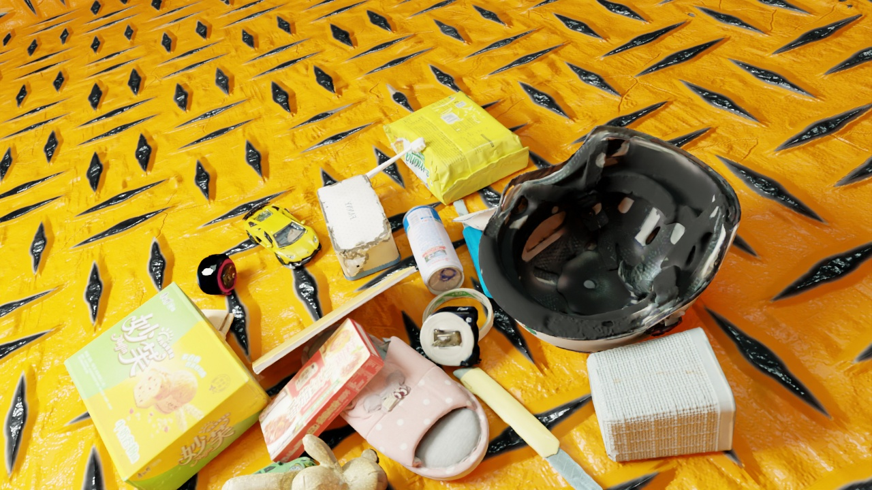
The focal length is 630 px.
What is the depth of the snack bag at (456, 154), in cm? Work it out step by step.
Edges: (384, 127), (527, 163)
Physical size: about 23.8 cm
Size in pixels = sqrt((527 - 384)^2 + (163 - 127)^2) = 147 px
Distance from the camera = focal length * physical size / size in pixels = 630 * 23.8 / 147 = 102.0 cm
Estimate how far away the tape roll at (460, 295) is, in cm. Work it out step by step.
Edges: (427, 305), (492, 327)
Physical size: about 8.4 cm
Size in pixels = sqrt((492 - 427)^2 + (327 - 305)^2) = 69 px
Distance from the camera = focal length * physical size / size in pixels = 630 * 8.4 / 69 = 76.7 cm
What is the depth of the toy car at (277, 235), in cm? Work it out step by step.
Edges: (250, 210), (311, 258)
Physical size: about 11.7 cm
Size in pixels = sqrt((311 - 250)^2 + (258 - 210)^2) = 78 px
Distance from the camera = focal length * physical size / size in pixels = 630 * 11.7 / 78 = 94.5 cm
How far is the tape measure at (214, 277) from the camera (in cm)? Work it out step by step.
Edges: (217, 254), (217, 294)
Physical size: about 5.8 cm
Size in pixels = 294 - 254 = 40 px
Distance from the camera = focal length * physical size / size in pixels = 630 * 5.8 / 40 = 91.3 cm
